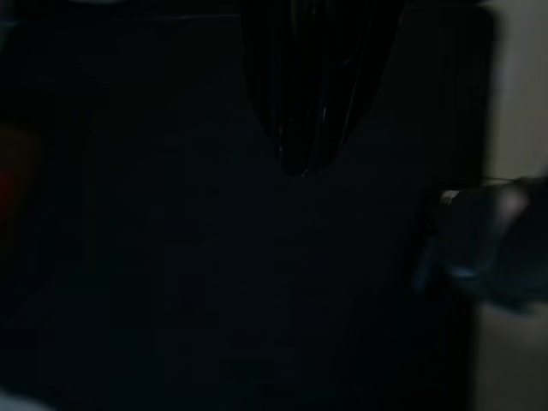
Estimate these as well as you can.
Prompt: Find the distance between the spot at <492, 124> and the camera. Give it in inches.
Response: about 23.0 inches

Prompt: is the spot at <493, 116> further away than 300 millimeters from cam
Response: yep

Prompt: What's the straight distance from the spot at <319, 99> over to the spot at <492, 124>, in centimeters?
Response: about 64.0 centimeters

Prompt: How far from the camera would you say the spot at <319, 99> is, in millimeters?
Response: about 75 millimeters

